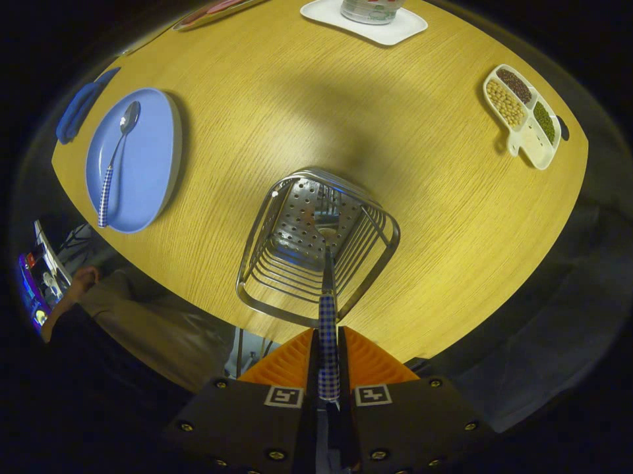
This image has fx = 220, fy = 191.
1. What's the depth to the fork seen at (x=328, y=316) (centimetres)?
The camera is 13.1cm from the fork seen at (x=328, y=316).
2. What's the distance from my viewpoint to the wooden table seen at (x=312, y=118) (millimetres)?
It's 174mm away.
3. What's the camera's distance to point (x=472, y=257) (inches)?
It's 8.6in away.
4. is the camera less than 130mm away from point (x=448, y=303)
No.
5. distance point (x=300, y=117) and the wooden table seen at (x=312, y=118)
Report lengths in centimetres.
Estimated: 1.1cm.
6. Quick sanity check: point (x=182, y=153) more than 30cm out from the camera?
No.
